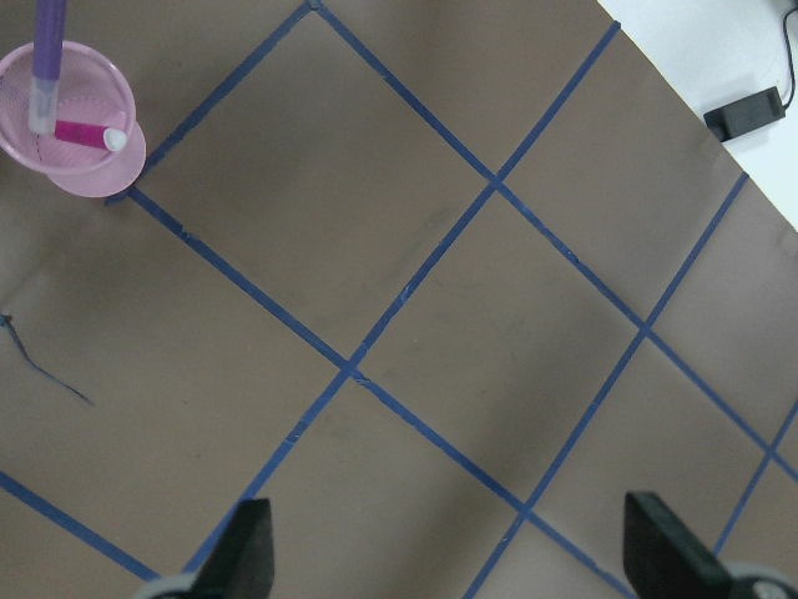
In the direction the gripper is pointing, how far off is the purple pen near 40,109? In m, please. 0.227
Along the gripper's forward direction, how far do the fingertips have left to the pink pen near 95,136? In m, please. 0.251
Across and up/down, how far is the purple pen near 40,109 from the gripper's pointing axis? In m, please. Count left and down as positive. [0.244, -0.156]
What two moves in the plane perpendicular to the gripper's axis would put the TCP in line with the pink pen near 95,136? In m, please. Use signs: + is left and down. [0.222, -0.142]
